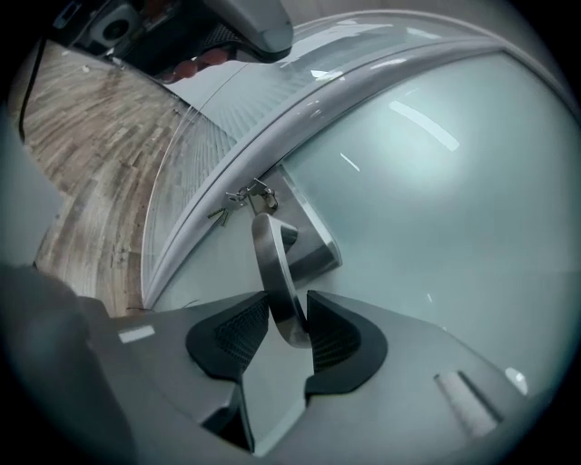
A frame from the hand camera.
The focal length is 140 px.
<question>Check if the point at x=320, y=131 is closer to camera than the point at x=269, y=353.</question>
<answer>Nope</answer>
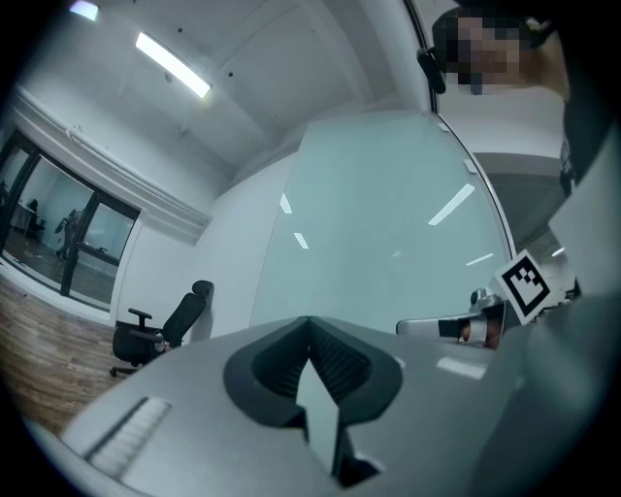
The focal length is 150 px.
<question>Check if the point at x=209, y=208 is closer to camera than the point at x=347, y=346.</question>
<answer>Nope</answer>
